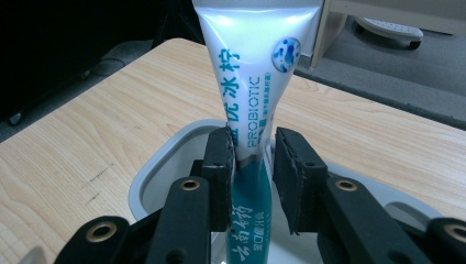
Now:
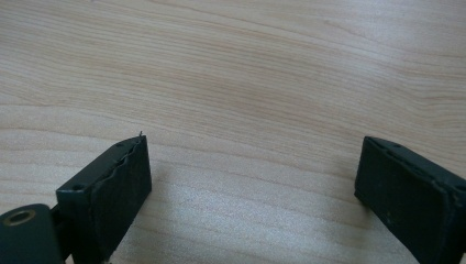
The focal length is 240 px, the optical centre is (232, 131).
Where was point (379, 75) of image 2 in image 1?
out of view
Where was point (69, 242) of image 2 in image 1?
on the gripper
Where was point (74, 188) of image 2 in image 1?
on the gripper
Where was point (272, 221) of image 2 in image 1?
out of view
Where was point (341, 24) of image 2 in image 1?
out of view
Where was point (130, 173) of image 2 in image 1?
on the gripper
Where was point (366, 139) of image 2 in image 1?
on the gripper
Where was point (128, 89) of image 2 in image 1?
out of view
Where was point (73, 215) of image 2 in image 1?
on the gripper
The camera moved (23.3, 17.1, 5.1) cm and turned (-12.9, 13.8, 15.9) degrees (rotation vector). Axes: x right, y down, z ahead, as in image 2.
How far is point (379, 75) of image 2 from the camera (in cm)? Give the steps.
Same point in image 1: out of view, so can't triangulate
Depth by eye ≈ 12.8 cm
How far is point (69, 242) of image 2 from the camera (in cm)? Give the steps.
Same point in image 1: it moves with the camera, so can't triangulate
Depth by eye ≈ 5.5 cm
